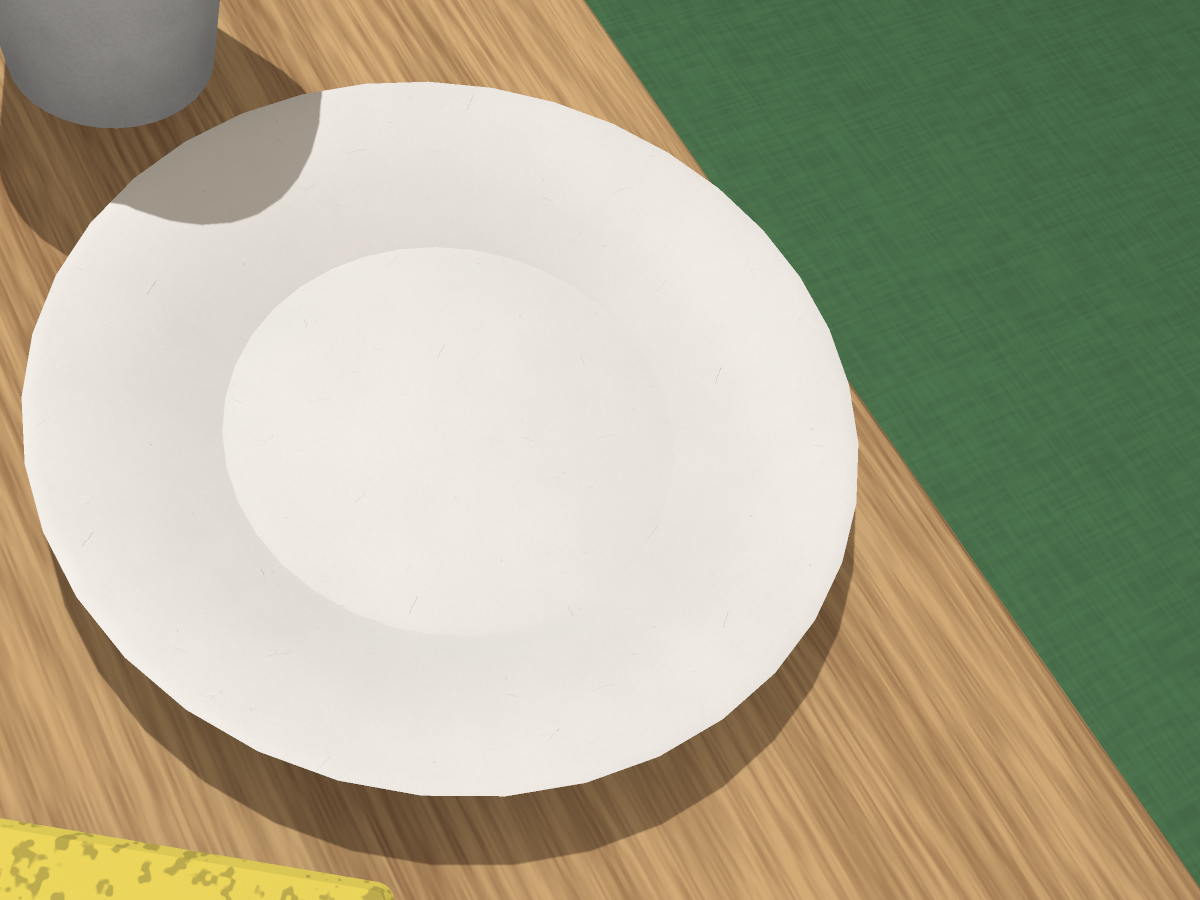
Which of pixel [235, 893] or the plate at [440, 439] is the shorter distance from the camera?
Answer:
pixel [235, 893]
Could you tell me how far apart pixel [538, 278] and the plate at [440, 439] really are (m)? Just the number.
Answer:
0.051
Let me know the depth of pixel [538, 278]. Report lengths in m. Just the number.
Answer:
0.348
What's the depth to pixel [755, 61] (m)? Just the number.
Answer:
1.503
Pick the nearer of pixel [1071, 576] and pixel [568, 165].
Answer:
pixel [568, 165]
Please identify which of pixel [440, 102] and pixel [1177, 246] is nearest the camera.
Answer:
pixel [440, 102]
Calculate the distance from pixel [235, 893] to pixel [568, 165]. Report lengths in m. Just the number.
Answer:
0.186
